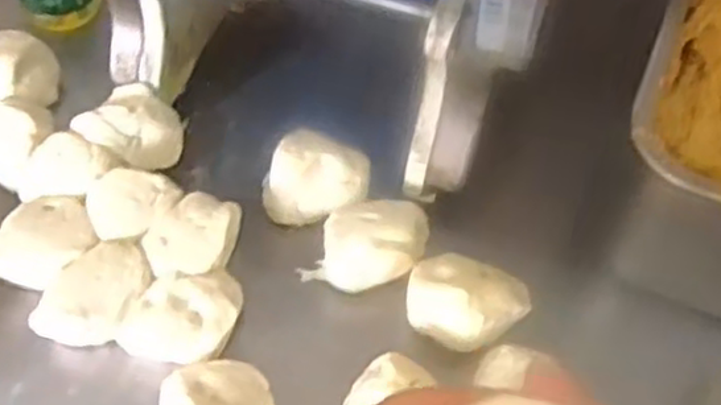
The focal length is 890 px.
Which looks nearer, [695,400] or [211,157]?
[695,400]

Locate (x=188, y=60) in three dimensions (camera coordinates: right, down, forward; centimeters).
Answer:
(-13.9, -11.4, 71.9)

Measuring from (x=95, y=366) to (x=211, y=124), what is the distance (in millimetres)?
238

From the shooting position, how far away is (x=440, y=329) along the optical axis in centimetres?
59.8

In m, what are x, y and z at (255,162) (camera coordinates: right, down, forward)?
(-0.085, -0.032, 0.714)

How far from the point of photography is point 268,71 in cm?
80.0

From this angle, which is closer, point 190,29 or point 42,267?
point 42,267

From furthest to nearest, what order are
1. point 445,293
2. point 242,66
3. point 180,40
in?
point 242,66 → point 180,40 → point 445,293

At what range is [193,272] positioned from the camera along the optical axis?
0.600m

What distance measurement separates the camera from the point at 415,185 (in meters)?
0.654

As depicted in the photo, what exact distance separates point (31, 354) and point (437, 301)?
28.3 cm

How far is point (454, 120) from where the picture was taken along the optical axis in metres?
0.631

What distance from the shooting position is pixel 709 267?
61.6 cm

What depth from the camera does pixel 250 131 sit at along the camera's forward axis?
2.438 feet

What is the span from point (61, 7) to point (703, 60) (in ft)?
1.695

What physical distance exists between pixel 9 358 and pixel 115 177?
0.477 ft

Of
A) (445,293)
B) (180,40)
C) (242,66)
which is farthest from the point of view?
(242,66)

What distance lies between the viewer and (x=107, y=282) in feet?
1.918

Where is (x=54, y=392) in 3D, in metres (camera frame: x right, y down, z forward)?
(-0.212, 0.132, 0.605)

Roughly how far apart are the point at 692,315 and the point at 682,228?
0.077 m

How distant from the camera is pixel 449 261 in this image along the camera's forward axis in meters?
0.622

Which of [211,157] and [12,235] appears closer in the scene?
[12,235]

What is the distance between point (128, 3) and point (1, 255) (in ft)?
0.666
